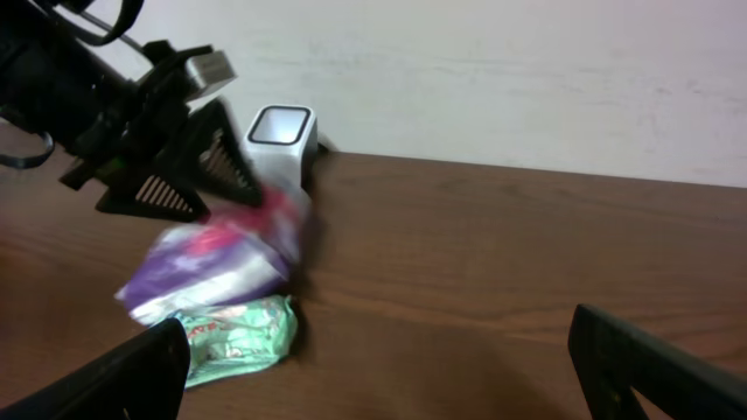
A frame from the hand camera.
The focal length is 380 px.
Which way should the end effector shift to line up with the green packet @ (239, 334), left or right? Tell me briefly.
Measured against the claw, the green packet @ (239, 334) lies left.
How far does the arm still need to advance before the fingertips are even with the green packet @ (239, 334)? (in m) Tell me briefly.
The approach-axis offset between the TCP and the green packet @ (239, 334) is 0.125 m.
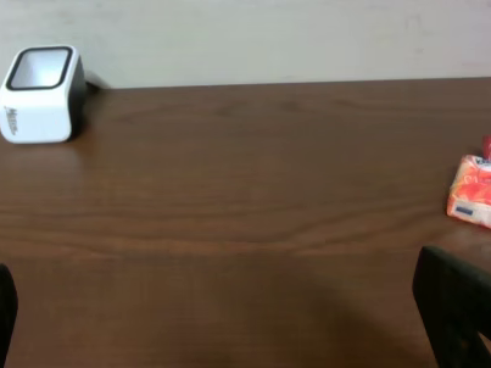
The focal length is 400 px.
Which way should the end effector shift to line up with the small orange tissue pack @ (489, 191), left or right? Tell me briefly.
Measured against the claw, the small orange tissue pack @ (489, 191) lies right.
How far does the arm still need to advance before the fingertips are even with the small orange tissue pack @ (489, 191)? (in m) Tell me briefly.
The approach-axis offset between the TCP and the small orange tissue pack @ (489, 191) is 0.216 m.
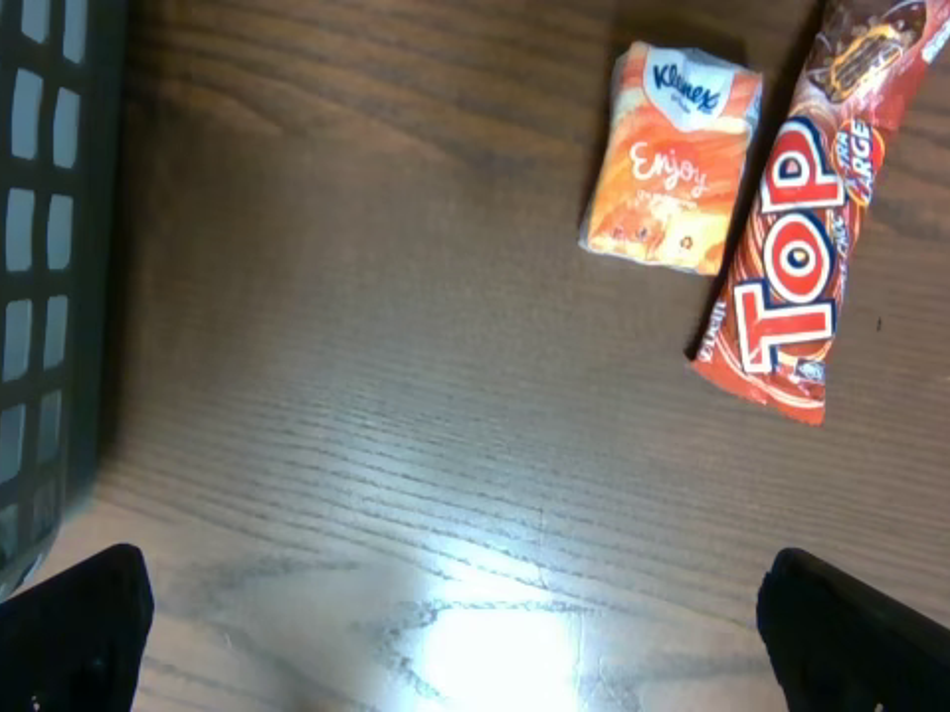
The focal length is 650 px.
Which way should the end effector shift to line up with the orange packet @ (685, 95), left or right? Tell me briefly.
Measured against the claw, the orange packet @ (685, 95) lies right.
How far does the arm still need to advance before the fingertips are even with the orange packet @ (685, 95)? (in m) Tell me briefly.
The approach-axis offset between the TCP and the orange packet @ (685, 95) is 0.170 m.
